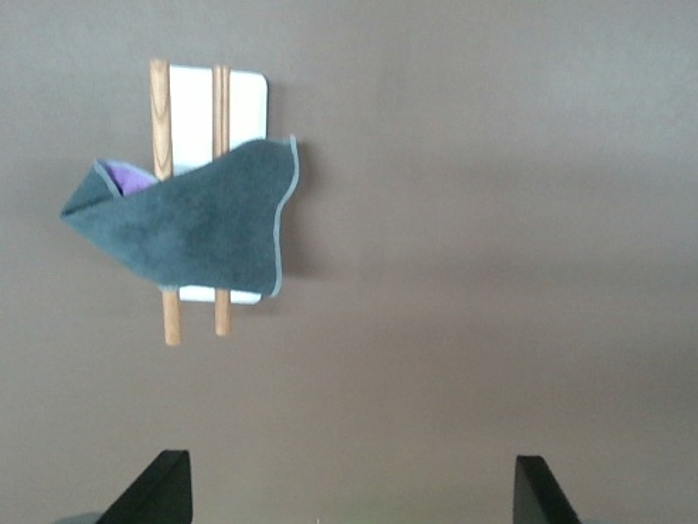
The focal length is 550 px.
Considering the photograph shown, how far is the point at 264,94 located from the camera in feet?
1.844

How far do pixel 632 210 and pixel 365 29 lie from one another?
14.01 inches

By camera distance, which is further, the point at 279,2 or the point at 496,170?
the point at 496,170

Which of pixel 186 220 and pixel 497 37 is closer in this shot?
pixel 186 220

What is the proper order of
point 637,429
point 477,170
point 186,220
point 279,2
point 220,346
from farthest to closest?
point 637,429 > point 220,346 > point 477,170 > point 279,2 > point 186,220

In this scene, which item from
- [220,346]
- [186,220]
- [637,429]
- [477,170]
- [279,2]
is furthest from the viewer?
[637,429]

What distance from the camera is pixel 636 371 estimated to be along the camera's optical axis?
0.660 metres

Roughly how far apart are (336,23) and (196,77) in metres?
0.149

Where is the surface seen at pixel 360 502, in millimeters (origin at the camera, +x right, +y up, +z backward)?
(15, -312, -702)

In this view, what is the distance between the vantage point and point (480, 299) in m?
0.631

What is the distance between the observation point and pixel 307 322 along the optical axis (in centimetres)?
63.5

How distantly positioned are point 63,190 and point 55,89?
0.326 ft

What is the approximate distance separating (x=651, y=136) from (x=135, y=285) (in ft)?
1.947

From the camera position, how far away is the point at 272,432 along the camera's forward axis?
0.672 metres

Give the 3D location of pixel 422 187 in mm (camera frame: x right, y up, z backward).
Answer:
(81, 81, -596)

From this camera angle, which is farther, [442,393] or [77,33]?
[442,393]

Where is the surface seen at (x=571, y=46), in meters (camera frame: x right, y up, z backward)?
(0.231, 0.225, -0.559)

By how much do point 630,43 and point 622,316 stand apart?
12.17 inches

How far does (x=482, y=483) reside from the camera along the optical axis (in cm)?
70.0

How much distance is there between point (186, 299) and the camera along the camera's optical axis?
62.5 centimetres

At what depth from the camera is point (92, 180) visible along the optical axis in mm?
470

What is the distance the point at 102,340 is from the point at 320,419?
0.266 m

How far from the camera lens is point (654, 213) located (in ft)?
1.993
